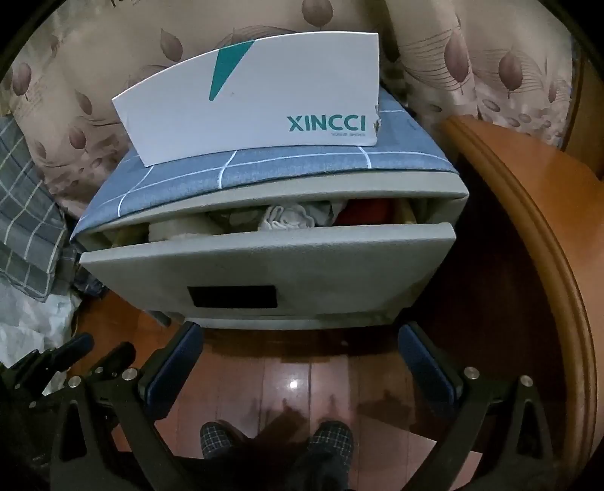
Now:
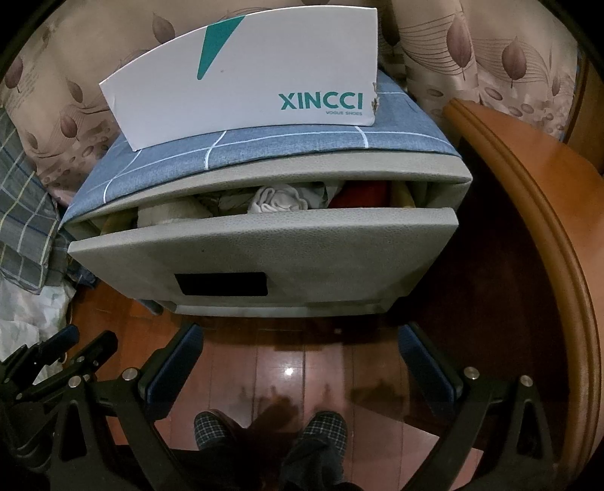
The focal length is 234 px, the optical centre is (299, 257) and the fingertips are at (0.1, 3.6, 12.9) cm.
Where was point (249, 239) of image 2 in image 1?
[260, 255]
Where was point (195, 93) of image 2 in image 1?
[206, 114]
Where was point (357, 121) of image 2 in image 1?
[360, 141]
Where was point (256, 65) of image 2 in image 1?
[264, 89]
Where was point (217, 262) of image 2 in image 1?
[228, 276]
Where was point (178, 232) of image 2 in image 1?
[191, 247]
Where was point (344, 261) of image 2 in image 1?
[350, 275]
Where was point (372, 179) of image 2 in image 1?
[375, 197]
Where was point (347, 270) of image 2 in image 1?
[352, 283]
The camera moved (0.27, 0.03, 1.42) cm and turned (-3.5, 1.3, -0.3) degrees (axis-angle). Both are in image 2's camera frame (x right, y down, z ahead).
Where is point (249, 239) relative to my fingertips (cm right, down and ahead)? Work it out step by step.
In image 1: (260, 255)
Lens distortion: small
Without the rotation = (260, 255) rotated by (3.5, -1.3, 0.3) degrees = (254, 240)
Parallax in x = 254 - 249 = 5 px, too small to triangulate
Depth ≈ 18.7 cm
Right of the camera = (x - centre x) · depth / focal length = (249 - 299) · 18.7 / 234 = -4.0 cm
Down from the camera = (y - centre y) · depth / focal length = (239 - 257) · 18.7 / 234 = -1.4 cm
From the fingertips = (right, down, depth) - fingertips = (-4.0, -1.4, 18.7) - (0.1, 3.6, 12.9) = (-4.1, -5.0, 5.8) cm
Between the fingers? no
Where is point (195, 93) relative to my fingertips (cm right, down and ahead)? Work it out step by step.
In image 1: (206, 114)
Lens distortion: too large to triangulate
Depth ≈ 17.7 cm
Right of the camera ≈ -10.5 cm
Down from the camera ≈ -16.7 cm
From the fingertips = (right, down, depth) - fingertips = (-10.5, -16.7, 17.7) - (0.1, 3.6, 12.9) = (-10.6, -20.3, 4.8) cm
Between the fingers? no
